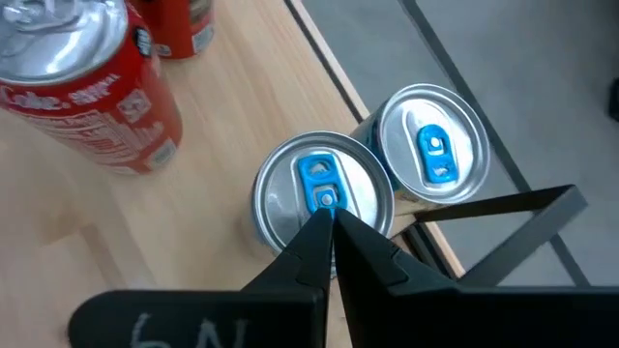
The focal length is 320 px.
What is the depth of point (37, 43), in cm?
10.7
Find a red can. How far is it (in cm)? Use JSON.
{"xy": [84, 88], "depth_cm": 11.5}
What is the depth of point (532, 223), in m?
0.13
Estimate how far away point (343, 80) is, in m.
0.29
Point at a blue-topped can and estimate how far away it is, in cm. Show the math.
Pixel: (424, 135)
Opposite edges: (393, 96), (466, 198)
Size in the image = sqrt((466 - 393)^2 + (198 - 96)^2) = 125 px
Physical size ≈ 5.1 cm
Depth = focal length * physical size / size in the image = 320 * 5.1 / 125 = 13.1 cm
